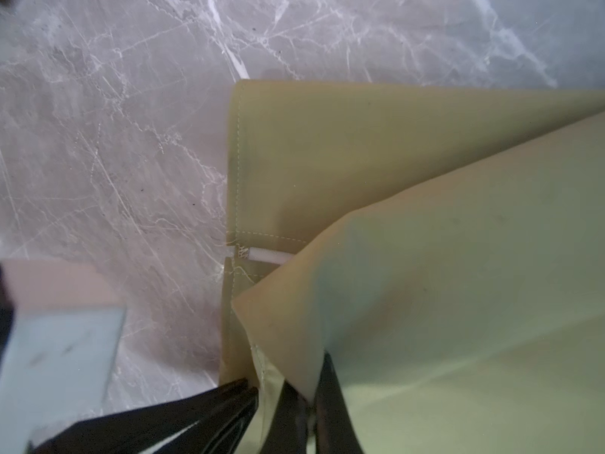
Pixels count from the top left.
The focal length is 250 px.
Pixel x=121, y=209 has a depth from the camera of 18.8 centimeters.
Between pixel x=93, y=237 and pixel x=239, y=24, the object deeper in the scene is pixel x=93, y=237.
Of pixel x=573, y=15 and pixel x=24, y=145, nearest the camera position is pixel x=573, y=15.
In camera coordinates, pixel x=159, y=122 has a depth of 17.7 centimeters.
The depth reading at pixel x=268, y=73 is 15.6 centimeters.
